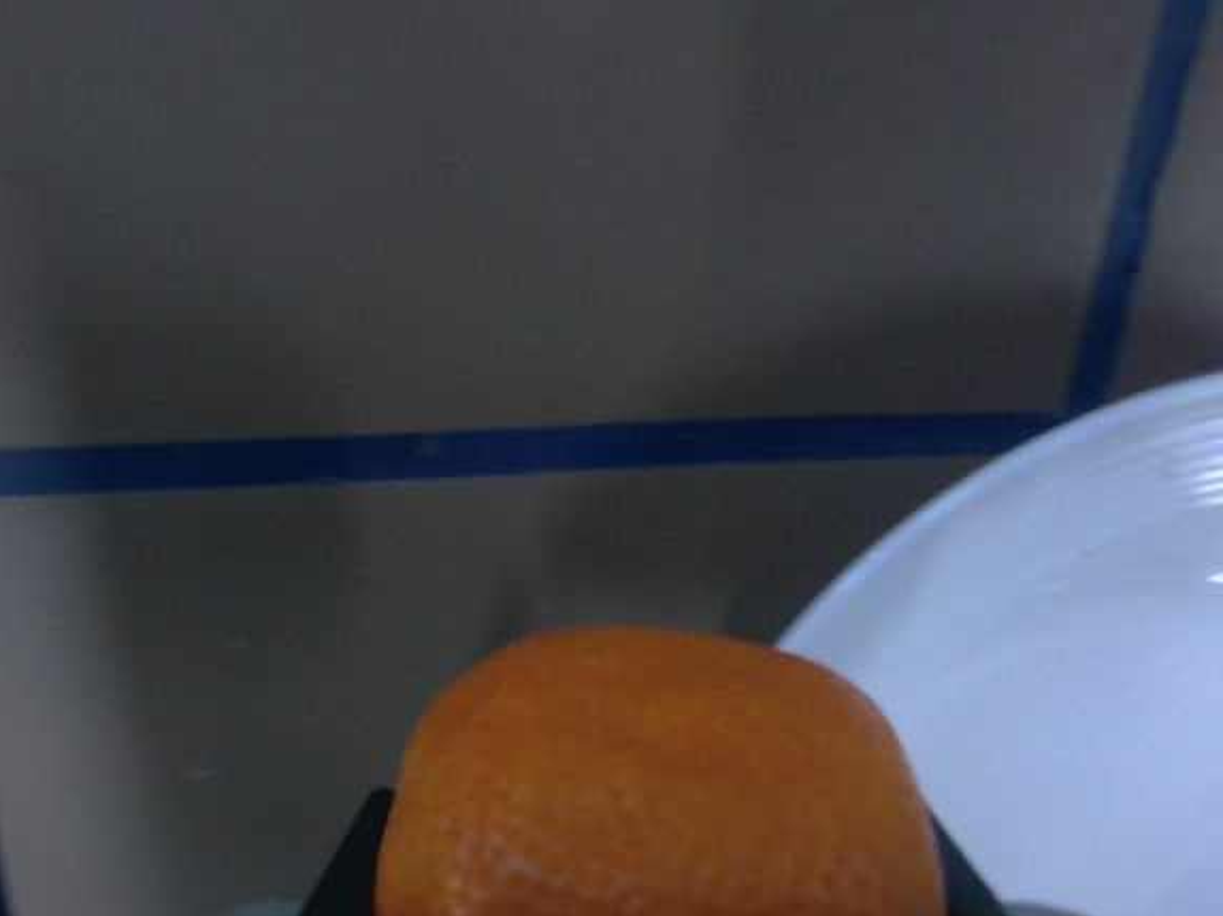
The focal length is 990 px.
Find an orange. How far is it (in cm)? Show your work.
Position in the image: (653, 825)
Opposite edges: (388, 825), (927, 825)
Size in pixels = 927 - 388 = 539 px
Actual size ≈ 6.3 cm
Depth = focal length × actual size / size in pixels = 990 × 6.3 / 539 = 11.6 cm
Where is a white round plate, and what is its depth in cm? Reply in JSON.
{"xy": [1032, 627], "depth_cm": 22.1}
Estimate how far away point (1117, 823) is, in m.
0.246
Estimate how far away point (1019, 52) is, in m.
0.189
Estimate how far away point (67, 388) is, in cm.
19.3
